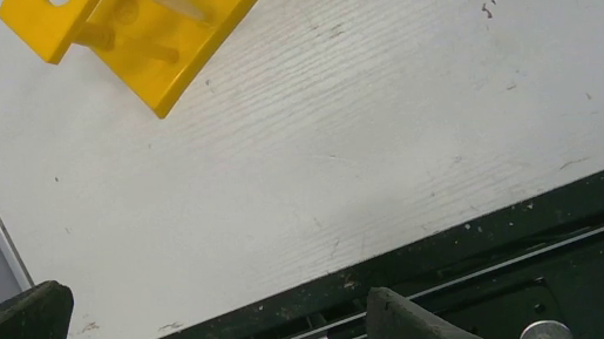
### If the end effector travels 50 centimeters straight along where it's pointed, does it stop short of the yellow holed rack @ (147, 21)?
no

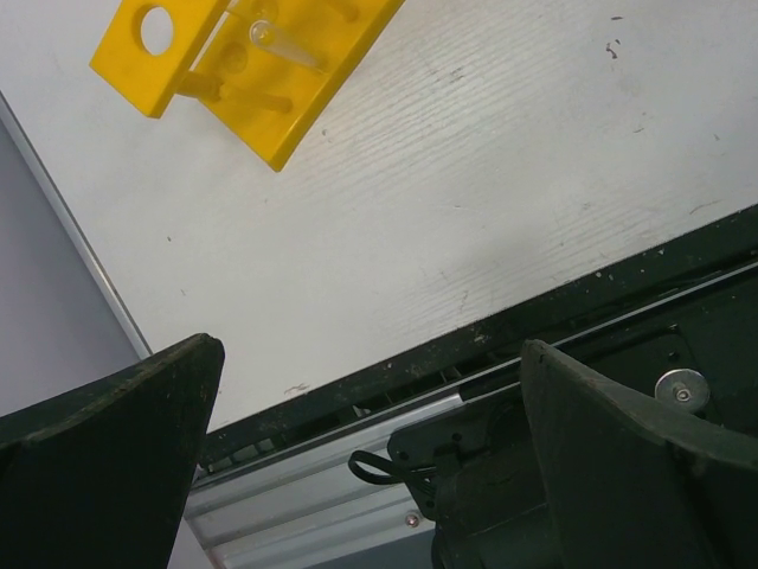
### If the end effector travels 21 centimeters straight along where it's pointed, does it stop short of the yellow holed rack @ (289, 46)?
no

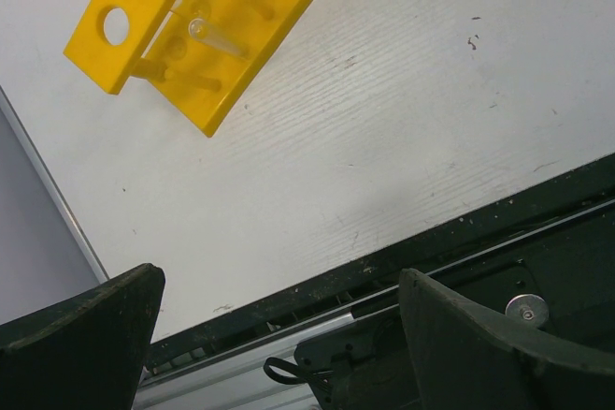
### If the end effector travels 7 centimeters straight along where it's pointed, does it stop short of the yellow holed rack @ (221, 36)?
yes

